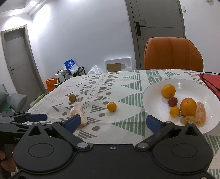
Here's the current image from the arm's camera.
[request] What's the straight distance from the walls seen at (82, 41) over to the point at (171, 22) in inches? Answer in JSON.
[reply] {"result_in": 62}
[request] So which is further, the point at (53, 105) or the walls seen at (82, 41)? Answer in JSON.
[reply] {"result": "walls seen at (82, 41)"}
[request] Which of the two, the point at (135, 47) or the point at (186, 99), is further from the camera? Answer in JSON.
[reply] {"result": "point at (135, 47)"}
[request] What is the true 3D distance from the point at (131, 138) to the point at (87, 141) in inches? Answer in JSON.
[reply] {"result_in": 4}
